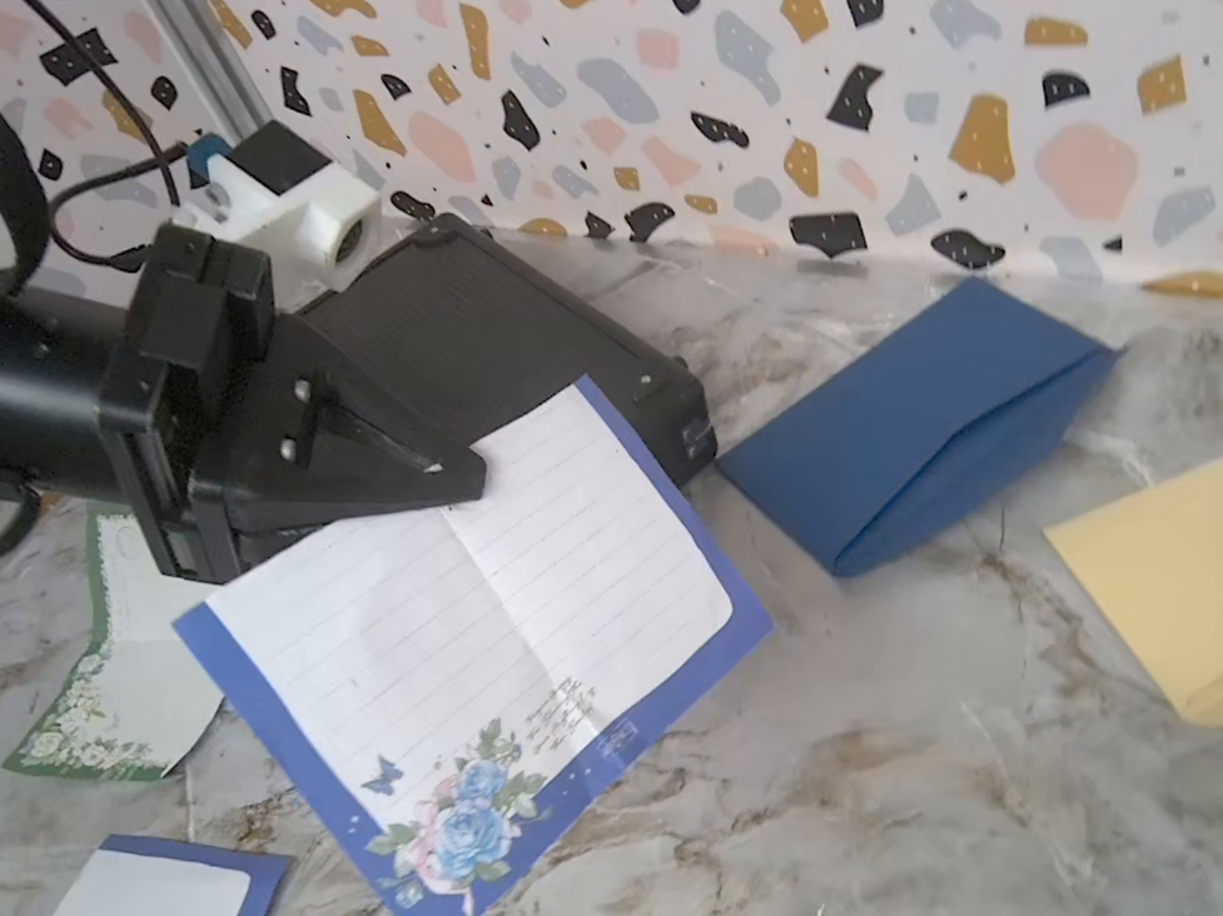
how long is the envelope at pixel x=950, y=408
21.4 centimeters
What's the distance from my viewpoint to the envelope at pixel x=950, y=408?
49.5 centimeters
